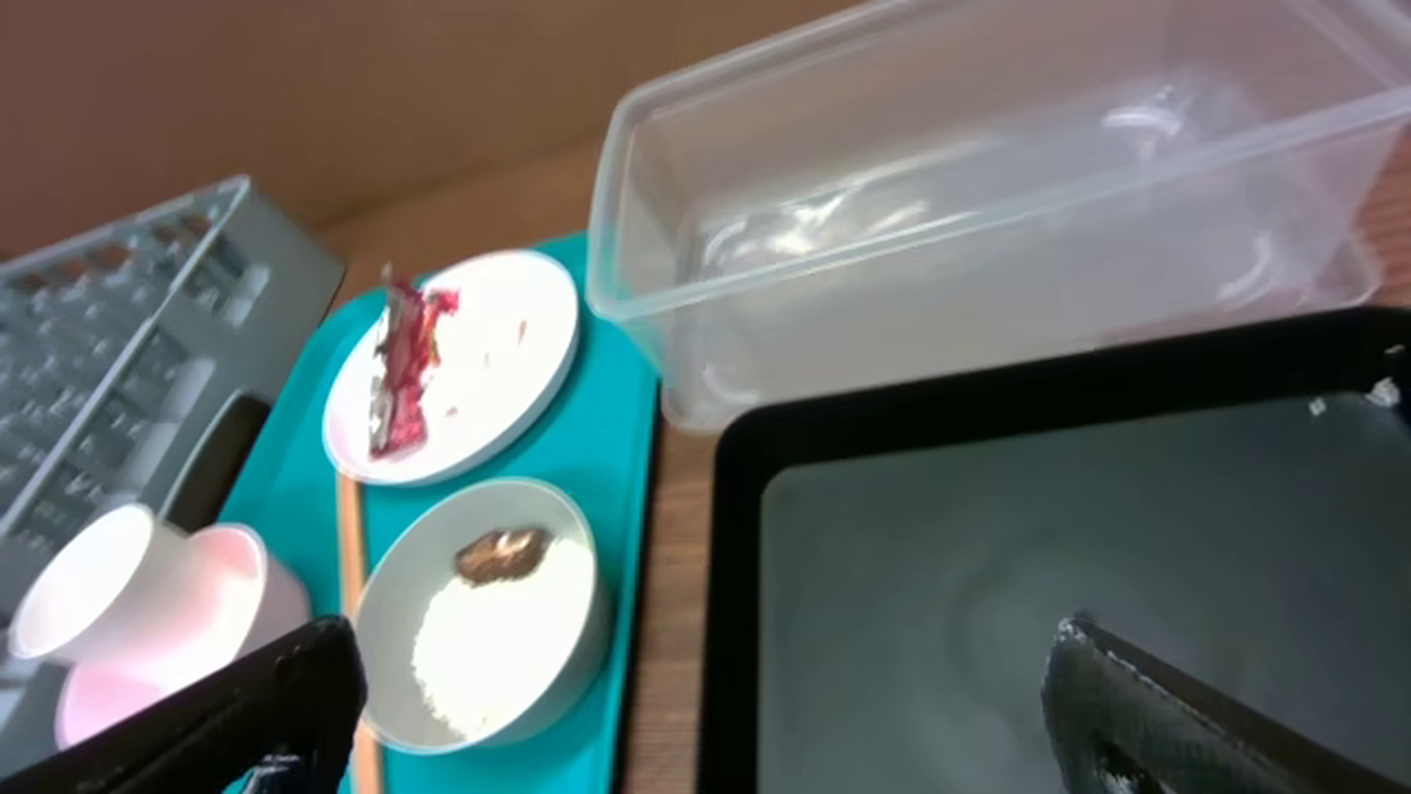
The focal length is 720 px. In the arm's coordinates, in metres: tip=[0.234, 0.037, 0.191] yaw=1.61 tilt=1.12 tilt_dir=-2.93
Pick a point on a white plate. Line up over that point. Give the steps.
White plate: pixel (492, 384)
Going straight down, the gripper lands: below the image
Offset right in the image ≈ -0.210 m
Offset up in the image ≈ 0.251 m
Image right, in the arm's axes = (cos(yaw), sin(yaw)) = (cos(1.61), sin(1.61)) = (-0.039, 0.999)
Image up, in the arm's axes = (-sin(yaw), cos(yaw)) = (-0.999, -0.039)
Move = offset right × image right + offset up × image up = -0.210 × (-0.039, 0.999) + 0.251 × (-0.999, -0.039) = (-0.243, -0.220) m
New position = tip + move = (0.234, 0.037) + (-0.243, -0.220) = (-0.009, -0.183) m
Distance to move = √((-0.243)² + (-0.220)²) = 0.328 m
Already lined up (within 0.02 m)? 0.328 ≥ 0.02, so no
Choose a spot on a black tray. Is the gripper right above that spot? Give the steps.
Black tray: pixel (1306, 360)
Going straight down, the gripper lands: below the image
Offset right in the image ≈ 0.181 m
Offset up in the image ≈ 0.146 m
Image right, in the arm's axes = (cos(yaw), sin(yaw)) = (cos(1.61), sin(1.61)) = (-0.039, 0.999)
Image up, in the arm's axes = (-sin(yaw), cos(yaw)) = (-0.999, -0.039)
Move = offset right × image right + offset up × image up = 0.181 × (-0.039, 0.999) + 0.146 × (-0.999, -0.039) = (-0.153, 0.175) m
New position = tip + move = (0.234, 0.037) + (-0.153, 0.175) = (0.081, 0.212) m
Distance to move = √((-0.153)² + 0.175²) = 0.232 m
Lined up (within 0.02 m)? 0.232 ≥ 0.02, so no
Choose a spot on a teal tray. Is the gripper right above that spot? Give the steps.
Teal tray: pixel (585, 448)
Going straight down, the gripper lands: below the image
Offset right in the image ≈ -0.142 m
Offset up in the image ≈ 0.192 m
Image right, in the arm's axes = (cos(yaw), sin(yaw)) = (cos(1.61), sin(1.61)) = (-0.039, 0.999)
Image up, in the arm's axes = (-sin(yaw), cos(yaw)) = (-0.999, -0.039)
Move = offset right × image right + offset up × image up = -0.142 × (-0.039, 0.999) + 0.192 × (-0.999, -0.039) = (-0.186, -0.149) m
New position = tip + move = (0.234, 0.037) + (-0.186, -0.149) = (0.048, -0.112) m
Distance to move = √((-0.186)² + (-0.149)²) = 0.238 m
Lined up (within 0.02 m)? 0.238 ≥ 0.02, so no
